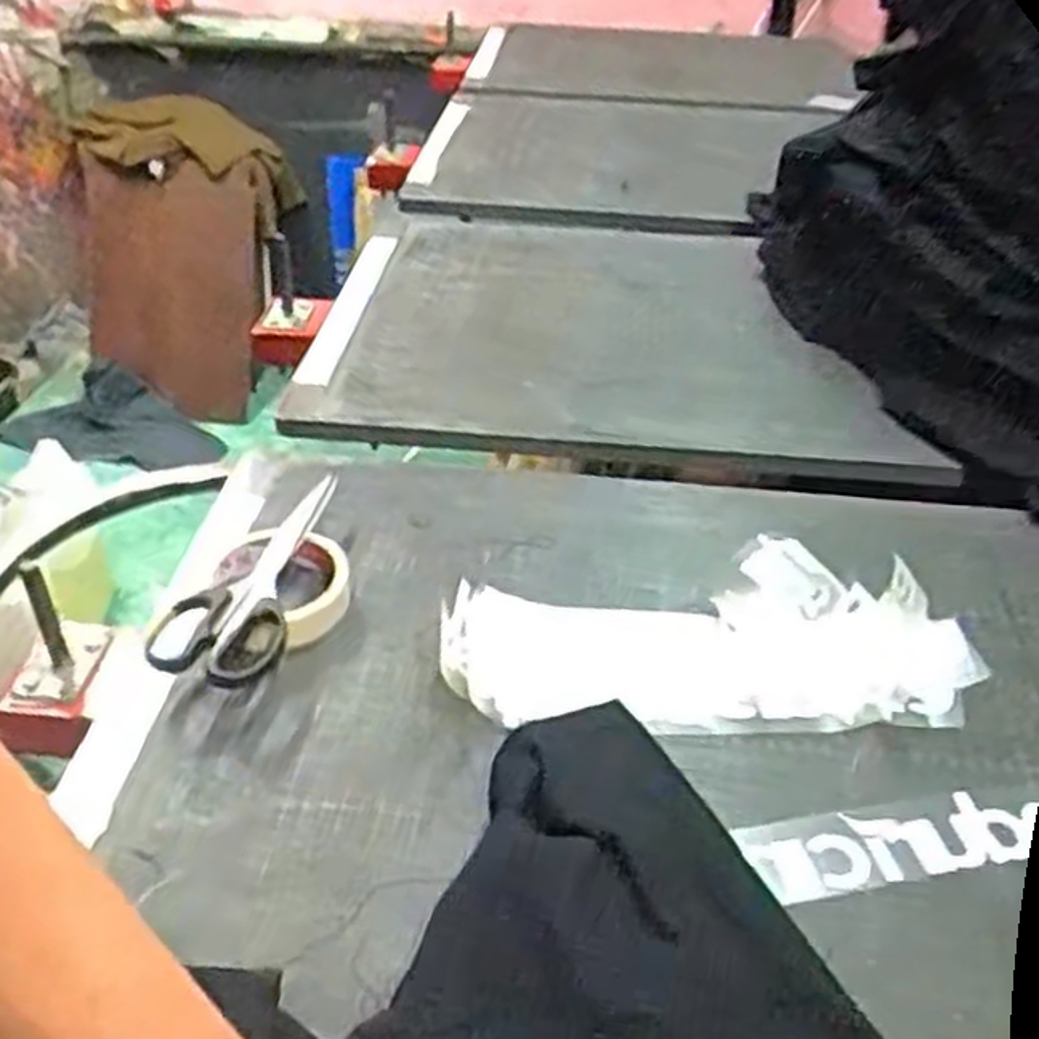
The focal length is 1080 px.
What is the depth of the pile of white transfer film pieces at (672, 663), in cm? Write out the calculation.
Opposite edges: (440, 646), (976, 649)
Actual size ≈ 31.5 cm
Size in pixels = √((976 − 440)² + (649 − 646)²) = 536 px
Depth = focal length × actual size / size in pixels = 1080 × 31.5 / 536 = 63.5 cm
